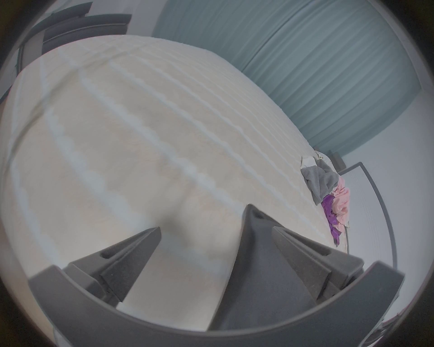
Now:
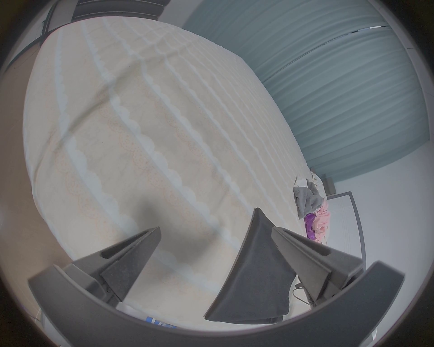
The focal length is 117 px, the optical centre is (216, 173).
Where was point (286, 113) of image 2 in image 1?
[274, 96]
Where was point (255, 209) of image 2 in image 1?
[247, 206]
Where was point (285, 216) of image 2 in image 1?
[299, 207]
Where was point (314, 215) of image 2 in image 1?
[332, 196]
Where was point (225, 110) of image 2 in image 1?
[186, 90]
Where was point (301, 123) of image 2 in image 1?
[292, 102]
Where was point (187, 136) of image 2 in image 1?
[120, 124]
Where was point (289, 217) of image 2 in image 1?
[303, 206]
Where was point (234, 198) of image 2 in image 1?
[207, 199]
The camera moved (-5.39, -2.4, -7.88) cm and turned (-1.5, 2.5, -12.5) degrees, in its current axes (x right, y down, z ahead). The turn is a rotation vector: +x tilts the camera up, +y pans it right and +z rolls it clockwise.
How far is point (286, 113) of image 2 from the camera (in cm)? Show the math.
Match in image 1: (274, 96)
Lens distortion: too large to triangulate
Depth ≈ 121.7 cm
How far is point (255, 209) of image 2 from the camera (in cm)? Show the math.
Match in image 1: (247, 206)
Lens distortion: small
With the camera's turn undone = (247, 206) rotated by (1.5, -2.5, 12.5) degrees = (234, 208)
Shift in x = 234 - 255 = -21 px
Pixels from centre = 234 - 216 = 18 px
Depth = (focal length × move right - pixels from centre × move ahead) / shift = (117 × (-5.39) - 18 × (-7.88)) / (-21) = (-630.63 - (-141.84)) / (-21) = -488.79 / (-21) = 23.3 cm
